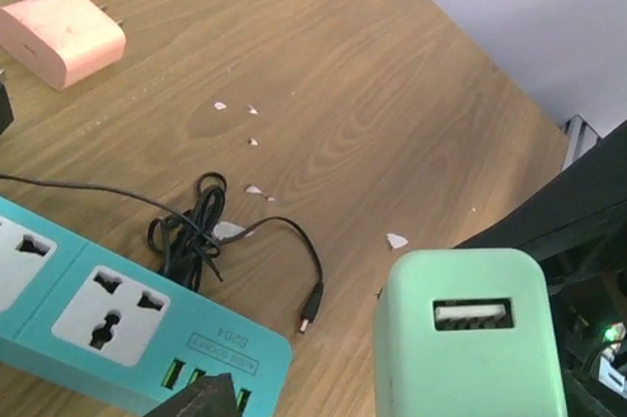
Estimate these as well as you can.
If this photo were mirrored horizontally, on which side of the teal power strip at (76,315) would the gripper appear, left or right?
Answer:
left
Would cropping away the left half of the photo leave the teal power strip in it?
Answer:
no
